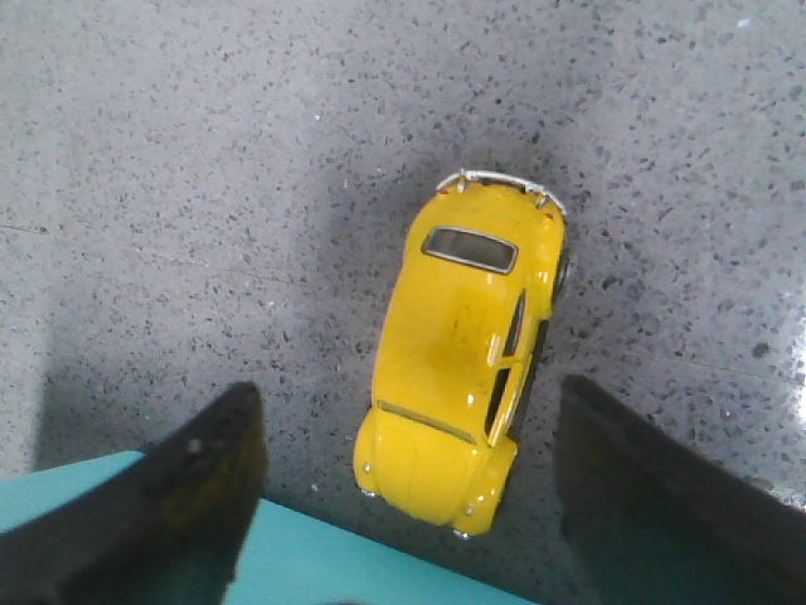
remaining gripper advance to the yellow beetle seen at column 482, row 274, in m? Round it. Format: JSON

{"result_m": 0.06}

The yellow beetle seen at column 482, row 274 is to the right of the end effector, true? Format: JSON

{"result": true}

